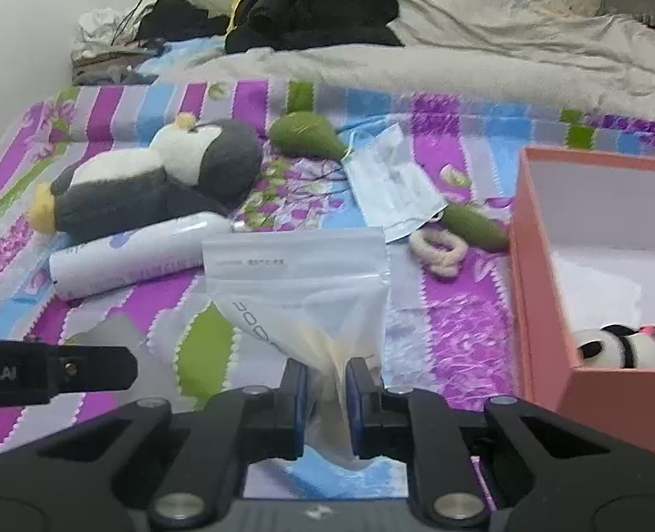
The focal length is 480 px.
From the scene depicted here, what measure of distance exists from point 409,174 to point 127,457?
21.63 inches

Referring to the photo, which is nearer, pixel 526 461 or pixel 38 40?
pixel 526 461

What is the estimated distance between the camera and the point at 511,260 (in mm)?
484

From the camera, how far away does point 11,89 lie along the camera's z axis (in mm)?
1320

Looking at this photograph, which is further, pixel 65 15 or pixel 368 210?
pixel 65 15

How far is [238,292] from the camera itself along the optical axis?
0.169 meters

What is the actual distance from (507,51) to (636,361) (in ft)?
2.909

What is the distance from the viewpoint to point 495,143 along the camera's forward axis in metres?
0.692

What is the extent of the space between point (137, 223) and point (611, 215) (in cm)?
55.1

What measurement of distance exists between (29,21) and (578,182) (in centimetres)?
181.6

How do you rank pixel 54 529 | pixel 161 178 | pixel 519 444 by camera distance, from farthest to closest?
pixel 161 178
pixel 519 444
pixel 54 529

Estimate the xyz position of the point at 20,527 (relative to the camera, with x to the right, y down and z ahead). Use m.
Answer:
(-0.039, 0.034, 0.045)

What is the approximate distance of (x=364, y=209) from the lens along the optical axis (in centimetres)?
58.1

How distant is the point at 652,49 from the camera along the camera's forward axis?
3.089 ft

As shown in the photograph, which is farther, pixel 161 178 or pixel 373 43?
pixel 373 43

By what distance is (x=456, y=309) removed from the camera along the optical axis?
420mm

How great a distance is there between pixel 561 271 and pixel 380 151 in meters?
0.285

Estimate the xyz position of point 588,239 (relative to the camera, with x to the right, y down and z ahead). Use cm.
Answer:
(29.9, -2.9, 48.7)

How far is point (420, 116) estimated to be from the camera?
2.349 ft

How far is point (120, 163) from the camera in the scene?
1.785 ft

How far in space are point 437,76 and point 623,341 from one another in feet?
1.967

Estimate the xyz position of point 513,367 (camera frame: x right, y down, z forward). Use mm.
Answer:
(150, 83, 360)

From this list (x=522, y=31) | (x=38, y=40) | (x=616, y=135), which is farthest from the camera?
(x=38, y=40)
